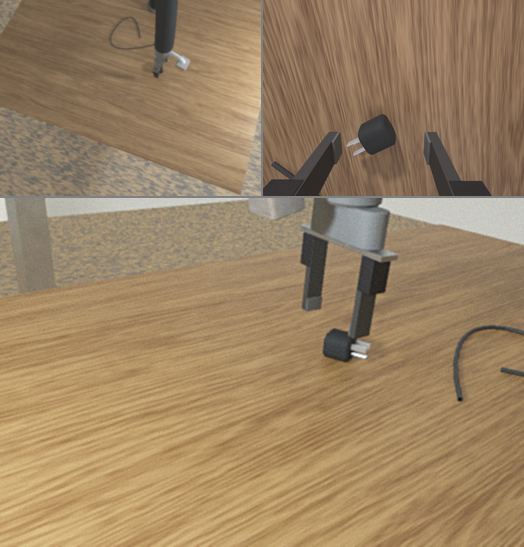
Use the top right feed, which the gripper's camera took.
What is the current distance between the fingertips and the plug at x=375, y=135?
approximately 0.015 metres
